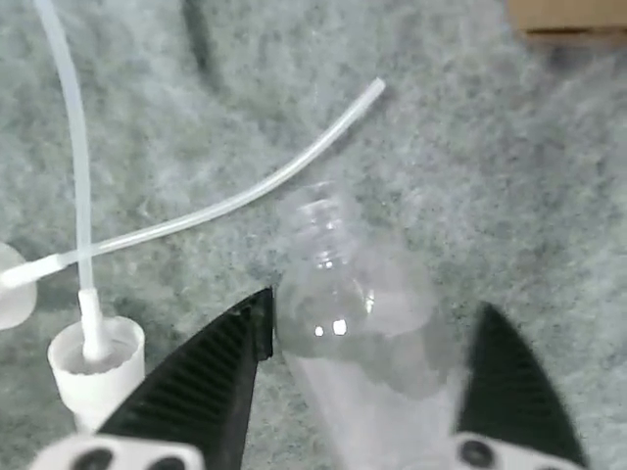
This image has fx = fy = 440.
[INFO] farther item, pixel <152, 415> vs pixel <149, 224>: pixel <149, 224>
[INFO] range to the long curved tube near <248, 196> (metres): 0.121
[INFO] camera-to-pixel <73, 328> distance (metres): 0.128
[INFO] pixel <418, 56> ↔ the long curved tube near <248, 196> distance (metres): 0.057
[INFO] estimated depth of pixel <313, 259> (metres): 0.132
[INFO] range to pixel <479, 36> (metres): 0.110
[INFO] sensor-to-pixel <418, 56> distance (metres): 0.110
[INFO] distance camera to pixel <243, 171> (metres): 0.118
